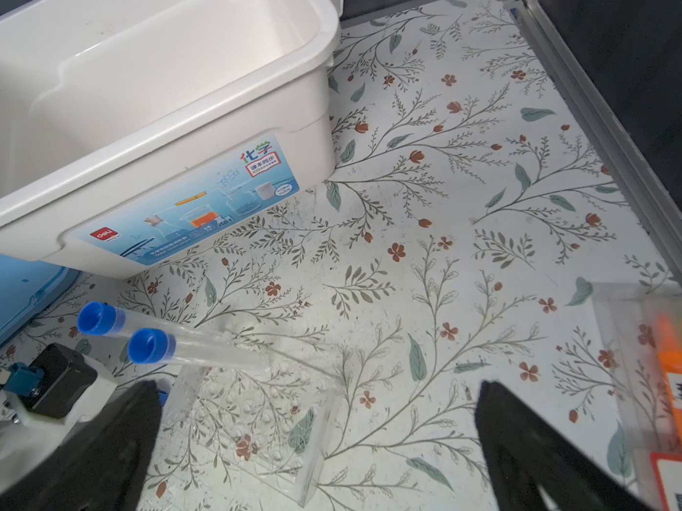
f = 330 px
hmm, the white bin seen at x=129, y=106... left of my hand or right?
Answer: left
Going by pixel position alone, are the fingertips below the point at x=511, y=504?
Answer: no
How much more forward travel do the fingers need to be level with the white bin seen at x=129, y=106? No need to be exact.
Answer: 36 cm
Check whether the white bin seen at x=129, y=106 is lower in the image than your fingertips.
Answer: no
